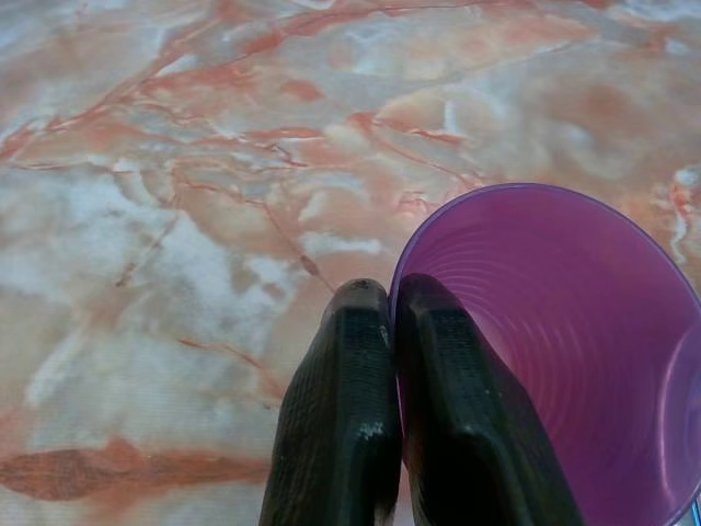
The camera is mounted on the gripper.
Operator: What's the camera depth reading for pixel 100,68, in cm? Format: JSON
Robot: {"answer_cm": 29}
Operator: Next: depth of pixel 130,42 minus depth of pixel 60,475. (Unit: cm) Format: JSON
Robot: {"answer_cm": 15}
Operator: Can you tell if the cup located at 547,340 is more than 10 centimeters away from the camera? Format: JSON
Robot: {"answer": true}
